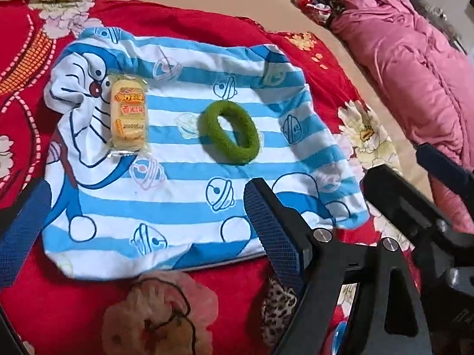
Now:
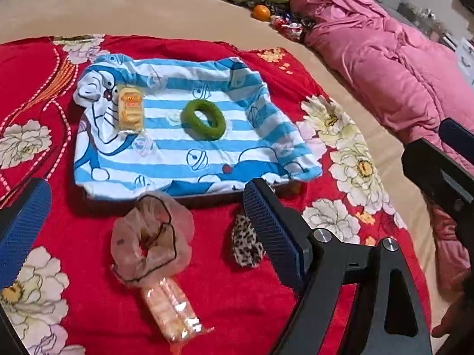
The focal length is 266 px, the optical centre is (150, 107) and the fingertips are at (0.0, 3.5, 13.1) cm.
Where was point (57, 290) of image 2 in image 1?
out of view
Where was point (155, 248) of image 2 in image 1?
[165, 342]
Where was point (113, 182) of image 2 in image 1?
[102, 245]
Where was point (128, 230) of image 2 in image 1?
[126, 319]
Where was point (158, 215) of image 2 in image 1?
[169, 298]
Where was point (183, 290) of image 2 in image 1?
out of view
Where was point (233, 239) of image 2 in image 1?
[264, 316]
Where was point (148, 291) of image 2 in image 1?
out of view
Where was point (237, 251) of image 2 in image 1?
[267, 331]
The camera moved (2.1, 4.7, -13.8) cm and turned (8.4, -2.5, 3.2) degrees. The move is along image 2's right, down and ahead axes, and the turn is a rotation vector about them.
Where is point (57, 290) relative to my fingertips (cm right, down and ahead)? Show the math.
In image 1: out of view, so can't triangulate
Depth by eye: about 21.8 cm
Right of the camera: about -9.7 cm
Down from the camera: about 19.1 cm
Offset = (right, down, depth) - fingertips = (-9.7, 19.1, 21.8) - (0.0, 3.5, 13.1) = (-9.7, 15.6, 8.7) cm
Between the fingers? no
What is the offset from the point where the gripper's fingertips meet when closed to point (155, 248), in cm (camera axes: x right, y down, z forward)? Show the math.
In image 1: (165, 342)
Lens distortion: too large to triangulate
Depth by eye: about 24.8 cm
Right of the camera: about 0.6 cm
Down from the camera: about 14.5 cm
Offset = (right, down, depth) - fingertips = (0.6, 14.5, 24.8) - (0.0, 3.5, 13.1) = (0.6, 11.0, 11.7) cm
Between the fingers? no
